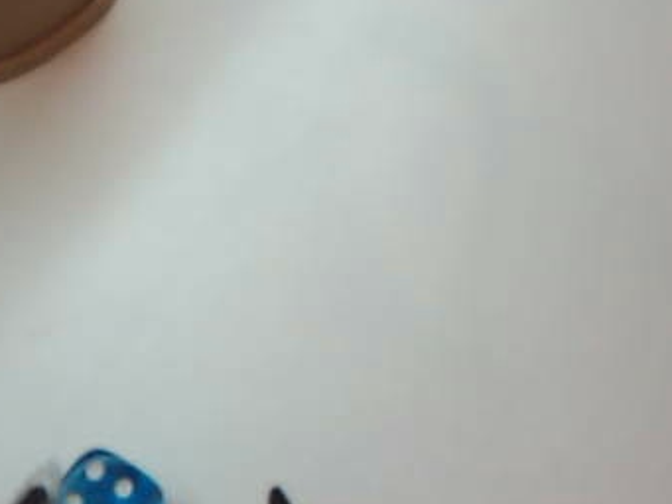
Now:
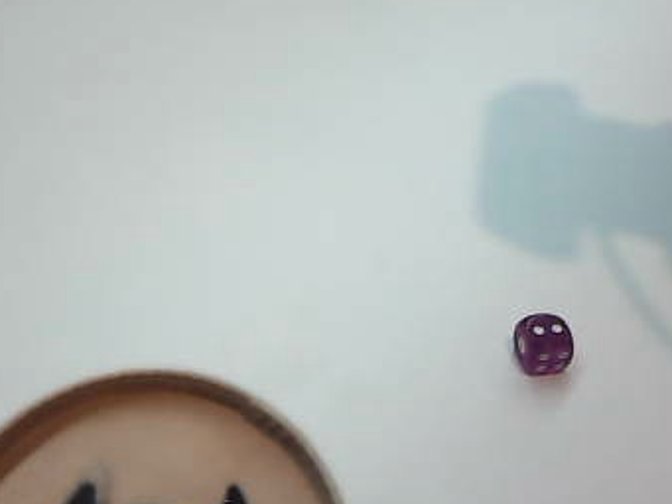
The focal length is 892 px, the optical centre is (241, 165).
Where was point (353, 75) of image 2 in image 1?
out of view
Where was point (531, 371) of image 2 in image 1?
out of view
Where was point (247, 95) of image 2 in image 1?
out of view
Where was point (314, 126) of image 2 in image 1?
out of view
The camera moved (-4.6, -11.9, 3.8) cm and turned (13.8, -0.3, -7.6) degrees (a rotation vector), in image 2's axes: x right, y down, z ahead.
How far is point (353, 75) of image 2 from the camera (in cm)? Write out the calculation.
Match in image 1: out of view, so can't triangulate
Depth by eye ≈ 34.2 cm
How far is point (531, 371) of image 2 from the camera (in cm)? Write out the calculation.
Match in image 1: out of view, so can't triangulate
Depth by eye ≈ 23.5 cm
